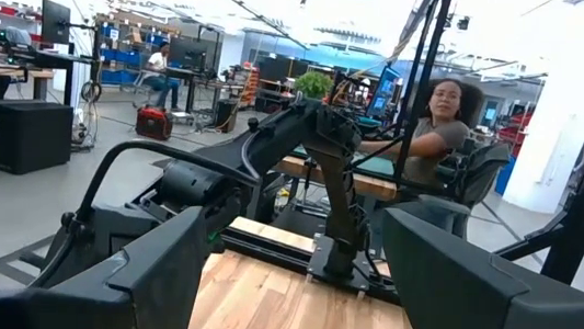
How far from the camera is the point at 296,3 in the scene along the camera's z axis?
5068 mm

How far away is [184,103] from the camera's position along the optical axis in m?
5.481

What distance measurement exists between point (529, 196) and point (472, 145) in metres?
3.742

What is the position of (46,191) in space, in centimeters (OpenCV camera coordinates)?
(-183.0, 20.0, 251.9)

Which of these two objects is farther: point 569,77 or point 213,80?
point 213,80

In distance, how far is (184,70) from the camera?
518.5cm

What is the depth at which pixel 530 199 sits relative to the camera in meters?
4.575

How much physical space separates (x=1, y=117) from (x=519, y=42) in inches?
219.68

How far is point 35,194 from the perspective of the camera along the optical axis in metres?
2.426

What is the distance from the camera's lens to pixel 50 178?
2.741 m

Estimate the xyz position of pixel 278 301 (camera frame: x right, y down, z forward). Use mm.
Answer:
(-24, 242, 628)

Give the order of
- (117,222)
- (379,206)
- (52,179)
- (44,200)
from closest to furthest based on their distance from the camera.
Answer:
(117,222) → (379,206) → (44,200) → (52,179)

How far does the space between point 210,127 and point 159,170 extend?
2040mm

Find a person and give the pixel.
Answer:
[442,117]

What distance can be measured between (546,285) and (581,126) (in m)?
5.337

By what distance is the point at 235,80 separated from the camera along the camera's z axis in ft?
17.653

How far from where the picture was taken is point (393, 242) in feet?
0.330

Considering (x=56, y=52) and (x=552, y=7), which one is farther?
(x=552, y=7)
